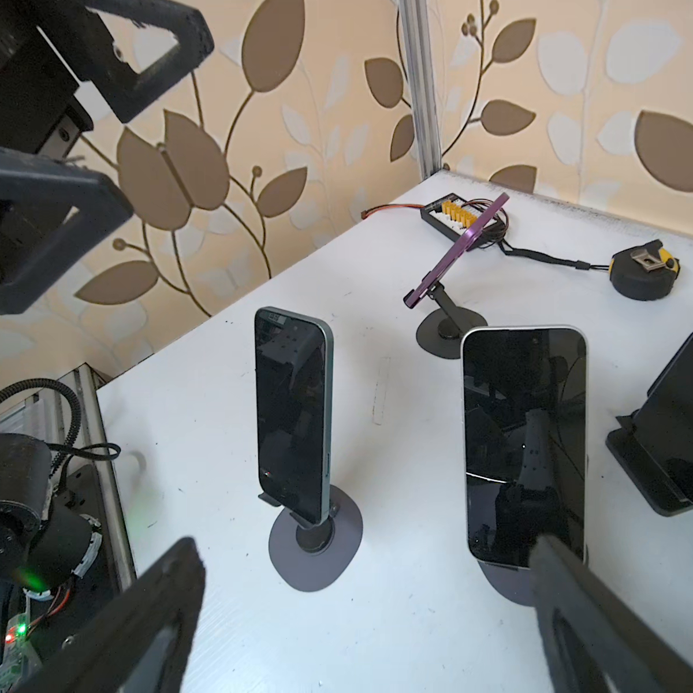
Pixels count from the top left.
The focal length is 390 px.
right shift needed to reach the black round-based stand at (x=313, y=554)?
Answer:
no
How far in the gripper's pointing direction does the purple-cased phone at (x=463, y=243) lie beyond the fingertips? Report lengths in m. Roughly is fine.
Answer:
0.27
For a straight-on approach to the purple-cased phone at (x=463, y=243), what lateral and vertical repositioning does the gripper need first? Report lengths in m. Roughly is fine.
Answer:
0.09 to the right; 0.00 up
Please estimate how far the black round-based stand at (x=313, y=554) lies ahead of the gripper tips along its pointing axis. Report lengths in m. Roughly is fine.
Answer:
0.16
